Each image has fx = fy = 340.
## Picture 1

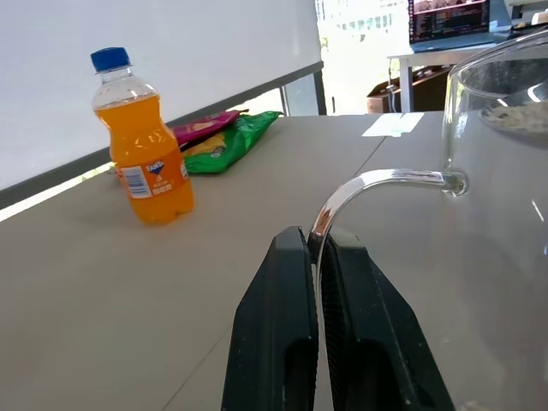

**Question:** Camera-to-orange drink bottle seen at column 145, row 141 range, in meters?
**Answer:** 0.301 meters.

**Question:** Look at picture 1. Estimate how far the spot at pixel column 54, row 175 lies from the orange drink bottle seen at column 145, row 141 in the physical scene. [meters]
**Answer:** 0.399 meters.

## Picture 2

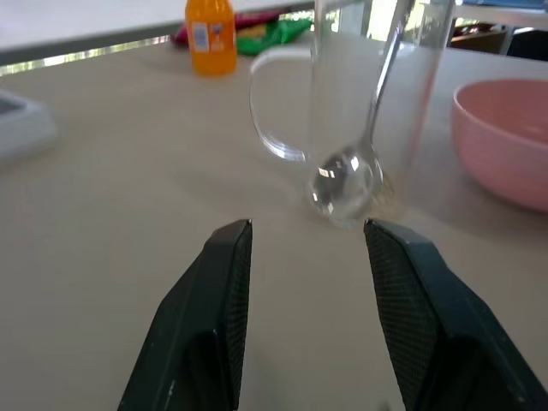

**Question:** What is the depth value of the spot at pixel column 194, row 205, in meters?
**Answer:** 0.219 meters.

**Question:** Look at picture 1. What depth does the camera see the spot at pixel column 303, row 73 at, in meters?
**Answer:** 1.338 meters.

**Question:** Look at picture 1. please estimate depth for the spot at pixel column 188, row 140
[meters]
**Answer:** 0.467 meters.

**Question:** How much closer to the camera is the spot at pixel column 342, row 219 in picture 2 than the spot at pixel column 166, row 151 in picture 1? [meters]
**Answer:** 0.106 meters.

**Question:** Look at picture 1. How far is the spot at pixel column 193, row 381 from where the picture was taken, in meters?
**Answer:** 0.171 meters.

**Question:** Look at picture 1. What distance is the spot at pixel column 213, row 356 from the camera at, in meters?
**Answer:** 0.182 meters.

